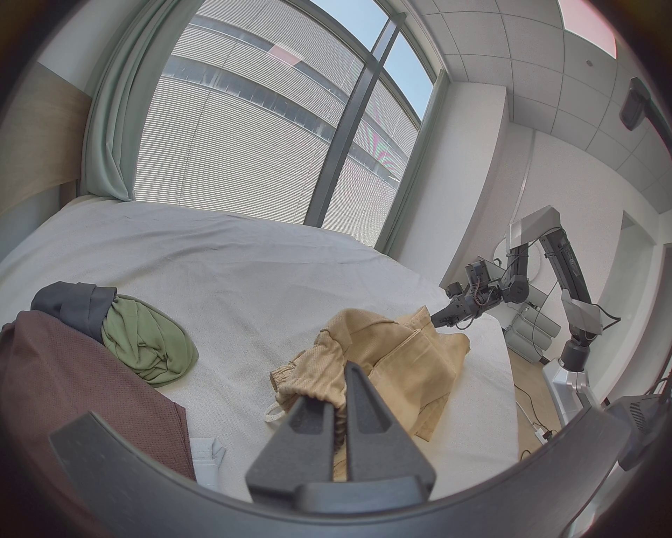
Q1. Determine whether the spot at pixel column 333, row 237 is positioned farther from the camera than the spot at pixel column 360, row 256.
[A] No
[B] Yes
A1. B

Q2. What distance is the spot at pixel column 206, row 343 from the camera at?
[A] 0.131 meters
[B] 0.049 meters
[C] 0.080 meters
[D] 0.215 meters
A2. D

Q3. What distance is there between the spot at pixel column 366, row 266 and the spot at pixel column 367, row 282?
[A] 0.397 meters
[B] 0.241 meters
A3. B

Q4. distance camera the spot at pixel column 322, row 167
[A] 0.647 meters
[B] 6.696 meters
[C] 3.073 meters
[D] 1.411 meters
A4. D

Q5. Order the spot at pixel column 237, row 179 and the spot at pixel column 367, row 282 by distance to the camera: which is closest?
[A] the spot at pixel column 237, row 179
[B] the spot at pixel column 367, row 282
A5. B

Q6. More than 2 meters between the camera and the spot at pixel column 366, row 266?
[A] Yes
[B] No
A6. B

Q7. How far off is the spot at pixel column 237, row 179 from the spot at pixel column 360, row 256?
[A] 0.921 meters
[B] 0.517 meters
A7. A

